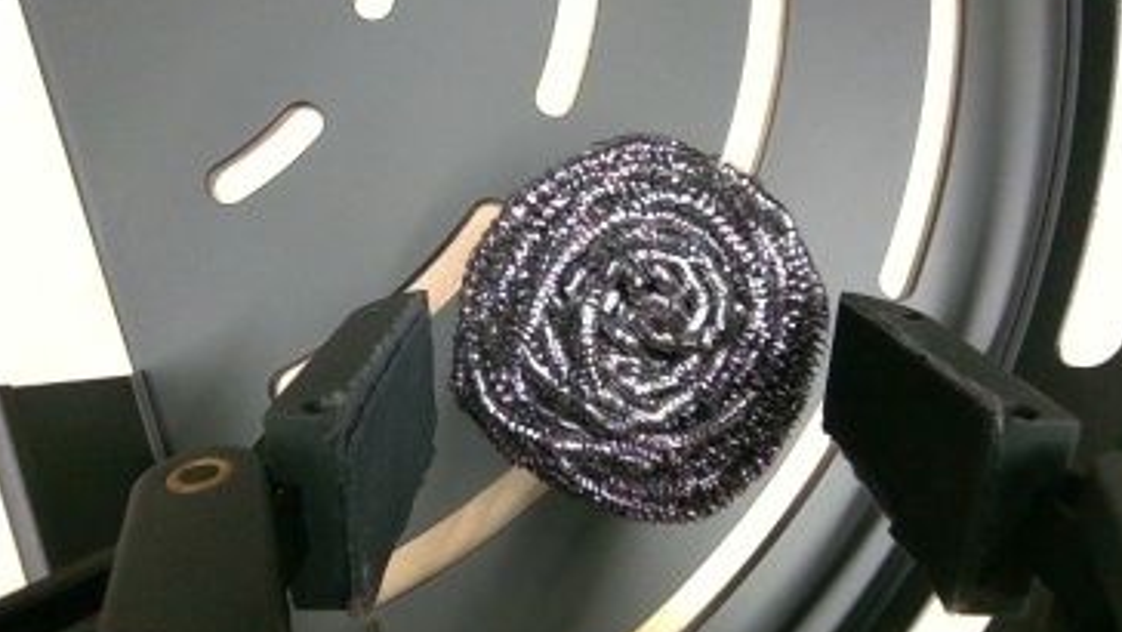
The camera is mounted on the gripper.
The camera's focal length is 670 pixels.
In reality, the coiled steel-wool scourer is 4.6 cm wide.
